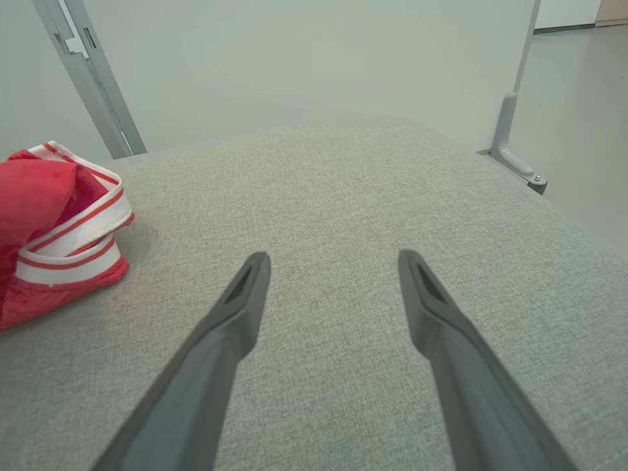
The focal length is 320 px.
Question: Identify whichever of the spot at pixel (562, 194) and the spot at pixel (146, 90) lies farther from the camera.
Answer: spot at pixel (562, 194)

Question: The spot at pixel (314, 165) closer than 800 millimetres to the lens? Yes or no?
Answer: Yes.

Question: Can you see whether the spot at pixel (317, 335) or the spot at pixel (423, 307) is farther from the camera?
Answer: spot at pixel (317, 335)

Question: So how far away from us is the spot at pixel (619, 366) in this picture, in millimetres?
Answer: 164

Question: distance from camera to the spot at pixel (403, 359), in millimetres?
Answer: 175

Question: How far does the spot at pixel (403, 359) sit from the spot at pixel (314, 165), in millimetres?
Answer: 216

